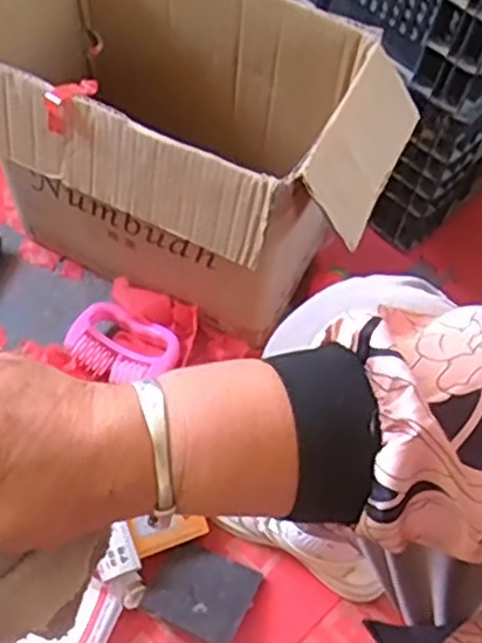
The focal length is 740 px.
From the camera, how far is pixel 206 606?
2.435 feet

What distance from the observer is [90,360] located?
0.891 metres

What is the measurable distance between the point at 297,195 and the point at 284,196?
22 millimetres

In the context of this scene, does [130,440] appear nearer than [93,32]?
Yes

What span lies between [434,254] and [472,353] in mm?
740

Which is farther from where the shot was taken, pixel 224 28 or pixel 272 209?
pixel 224 28

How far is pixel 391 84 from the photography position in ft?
2.423

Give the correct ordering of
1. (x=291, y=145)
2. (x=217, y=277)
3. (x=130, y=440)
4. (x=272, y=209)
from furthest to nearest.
(x=291, y=145) > (x=217, y=277) > (x=272, y=209) > (x=130, y=440)

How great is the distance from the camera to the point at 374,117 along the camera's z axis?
2.387 feet

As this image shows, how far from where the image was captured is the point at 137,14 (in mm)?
862

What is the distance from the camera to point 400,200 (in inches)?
38.18

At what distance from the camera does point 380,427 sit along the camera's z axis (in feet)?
0.980

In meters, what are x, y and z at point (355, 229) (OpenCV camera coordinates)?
(0.103, -0.082, 0.700)

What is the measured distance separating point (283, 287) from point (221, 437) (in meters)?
0.612

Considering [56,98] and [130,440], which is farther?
[56,98]

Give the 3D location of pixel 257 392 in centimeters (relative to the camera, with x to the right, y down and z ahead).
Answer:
(0.7, 2.9, 29.8)

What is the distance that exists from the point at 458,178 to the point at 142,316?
422 millimetres

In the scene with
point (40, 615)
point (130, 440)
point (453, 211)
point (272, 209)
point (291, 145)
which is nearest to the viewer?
point (130, 440)

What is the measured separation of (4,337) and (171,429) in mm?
702

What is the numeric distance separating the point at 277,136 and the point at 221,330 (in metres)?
0.238

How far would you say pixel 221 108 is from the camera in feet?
2.986

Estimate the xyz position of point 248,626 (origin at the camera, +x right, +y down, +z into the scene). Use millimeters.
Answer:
(9, 319, 753)

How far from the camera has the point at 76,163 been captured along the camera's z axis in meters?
0.740
